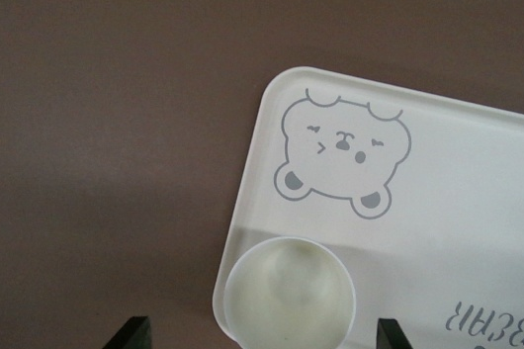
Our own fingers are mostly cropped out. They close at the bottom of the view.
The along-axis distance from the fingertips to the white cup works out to 0.136 metres.
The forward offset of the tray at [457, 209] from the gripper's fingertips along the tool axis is 0.135 metres.
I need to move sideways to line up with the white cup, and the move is 0.012 metres to the right.
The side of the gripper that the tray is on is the right.
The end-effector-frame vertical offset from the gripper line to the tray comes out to 0.039 metres up.
